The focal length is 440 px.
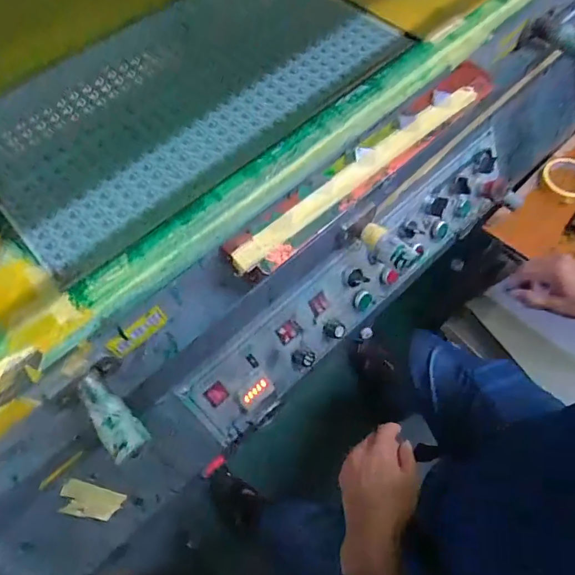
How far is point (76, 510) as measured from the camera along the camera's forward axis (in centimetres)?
48.5

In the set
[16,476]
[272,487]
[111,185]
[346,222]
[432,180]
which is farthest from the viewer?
[272,487]

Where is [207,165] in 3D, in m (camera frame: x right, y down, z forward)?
(-0.088, -0.134, 0.480)

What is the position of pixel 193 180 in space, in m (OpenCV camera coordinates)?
(-0.102, -0.117, 0.473)

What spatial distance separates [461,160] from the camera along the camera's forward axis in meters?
0.65

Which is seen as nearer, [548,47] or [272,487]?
[548,47]

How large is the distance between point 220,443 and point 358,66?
50.6 cm

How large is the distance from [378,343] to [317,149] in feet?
2.74

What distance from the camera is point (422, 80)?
0.52m

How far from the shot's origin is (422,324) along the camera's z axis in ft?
3.95

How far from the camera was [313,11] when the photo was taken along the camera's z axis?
71.5 cm

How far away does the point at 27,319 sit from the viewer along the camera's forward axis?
0.40 meters

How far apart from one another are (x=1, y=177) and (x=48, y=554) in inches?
16.54

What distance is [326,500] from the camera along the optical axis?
1196mm

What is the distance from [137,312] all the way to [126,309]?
0.01m

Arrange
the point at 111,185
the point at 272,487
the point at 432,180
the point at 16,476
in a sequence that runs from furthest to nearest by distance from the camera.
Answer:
the point at 272,487
the point at 432,180
the point at 111,185
the point at 16,476

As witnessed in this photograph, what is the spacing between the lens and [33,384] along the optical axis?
381mm

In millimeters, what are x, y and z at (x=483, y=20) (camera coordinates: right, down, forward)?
(245, -333, 543)

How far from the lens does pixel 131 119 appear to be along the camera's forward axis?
51.7cm

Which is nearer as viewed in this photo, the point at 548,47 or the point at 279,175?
the point at 279,175

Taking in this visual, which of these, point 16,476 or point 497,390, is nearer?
point 16,476

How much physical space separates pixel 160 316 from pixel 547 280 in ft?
1.61

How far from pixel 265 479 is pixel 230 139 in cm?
98.2
